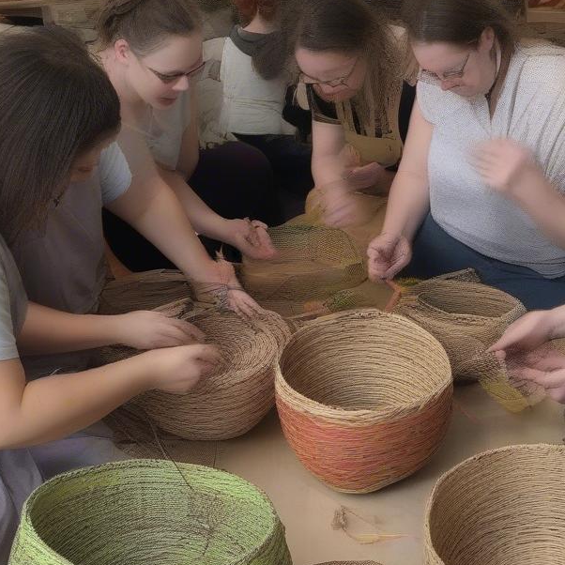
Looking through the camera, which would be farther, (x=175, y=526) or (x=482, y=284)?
(x=482, y=284)

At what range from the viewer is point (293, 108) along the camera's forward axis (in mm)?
3053

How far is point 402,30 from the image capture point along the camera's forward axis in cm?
230

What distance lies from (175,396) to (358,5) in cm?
110

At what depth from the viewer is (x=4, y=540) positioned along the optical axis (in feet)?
4.20

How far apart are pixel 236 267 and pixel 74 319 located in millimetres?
499

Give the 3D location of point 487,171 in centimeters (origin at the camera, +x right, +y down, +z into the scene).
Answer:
(37, -20, 169)

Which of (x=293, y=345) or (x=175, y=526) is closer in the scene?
(x=175, y=526)

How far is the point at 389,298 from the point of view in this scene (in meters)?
1.80

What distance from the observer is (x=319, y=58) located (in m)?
2.10

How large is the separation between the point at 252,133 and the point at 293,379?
70.8 inches

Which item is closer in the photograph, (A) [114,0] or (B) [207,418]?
(B) [207,418]

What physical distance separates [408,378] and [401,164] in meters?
0.91

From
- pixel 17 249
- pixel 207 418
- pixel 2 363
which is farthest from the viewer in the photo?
pixel 17 249

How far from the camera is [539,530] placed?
1.24 meters

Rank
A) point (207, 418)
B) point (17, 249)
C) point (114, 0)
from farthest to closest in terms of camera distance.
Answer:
point (114, 0) > point (17, 249) > point (207, 418)

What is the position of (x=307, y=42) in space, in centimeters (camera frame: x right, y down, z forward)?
(5, -53, 209)

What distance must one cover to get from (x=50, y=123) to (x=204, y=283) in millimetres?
607

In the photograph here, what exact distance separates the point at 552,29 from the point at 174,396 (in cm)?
415

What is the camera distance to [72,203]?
5.83ft

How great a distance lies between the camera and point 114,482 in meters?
1.18

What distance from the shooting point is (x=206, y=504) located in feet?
3.88

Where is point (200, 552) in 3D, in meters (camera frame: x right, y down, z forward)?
(-0.10, 0.33, 1.20)
